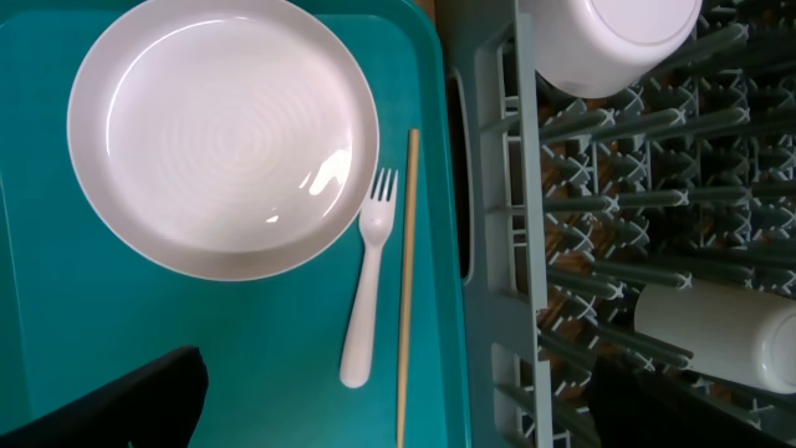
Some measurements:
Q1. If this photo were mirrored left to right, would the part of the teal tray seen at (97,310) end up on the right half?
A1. yes

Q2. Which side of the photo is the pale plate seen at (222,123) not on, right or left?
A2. right

